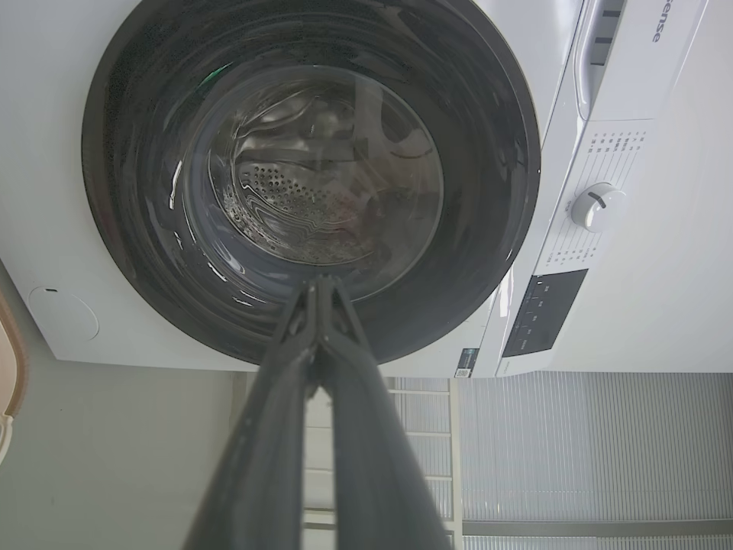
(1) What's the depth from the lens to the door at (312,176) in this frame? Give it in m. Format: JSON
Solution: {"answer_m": 0.478}
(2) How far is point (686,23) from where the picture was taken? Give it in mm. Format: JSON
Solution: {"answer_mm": 372}
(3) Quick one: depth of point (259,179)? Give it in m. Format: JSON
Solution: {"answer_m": 0.479}
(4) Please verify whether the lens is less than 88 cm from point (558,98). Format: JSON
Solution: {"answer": true}
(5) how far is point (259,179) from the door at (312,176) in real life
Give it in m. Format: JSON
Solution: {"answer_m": 0.070}
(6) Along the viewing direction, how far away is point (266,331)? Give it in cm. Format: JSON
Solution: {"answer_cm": 50.5}
